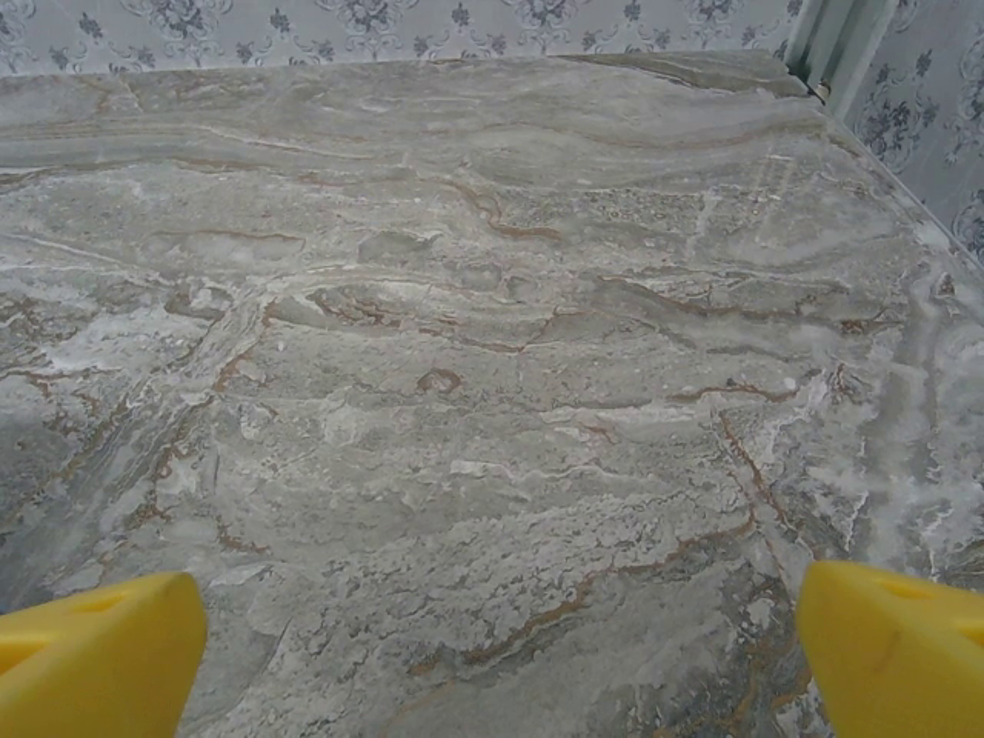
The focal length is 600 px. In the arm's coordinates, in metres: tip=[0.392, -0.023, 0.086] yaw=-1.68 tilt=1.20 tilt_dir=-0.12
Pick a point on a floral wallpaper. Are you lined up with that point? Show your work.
Floral wallpaper: at (49, 37)
Where the gripper would land if it went straight down: (495, 709)
Error right in the picture ~ -0.255 m
Error up in the picture ~ 0.331 m
Picture right, in the arm's axes = (cos(yaw), sin(yaw)) = (cos(-1.68), sin(-1.68)) = (-0.109, -0.994)
Picture up, in the arm's axes = (-sin(yaw), cos(yaw)) = (0.994, -0.109)
Move = error right * picture right + error up * picture up = -0.255 * (-0.109, -0.994) + 0.331 * (0.994, -0.109) = (0.357, 0.217) m
New position = tip + move = (0.392, -0.023) + (0.357, 0.217) = (0.749, 0.194) m
Distance to move = sqrt(0.357**2 + 0.217**2) = 0.418 m
Lined up (within 0.02 m)? 0.418 >= 0.02, so no
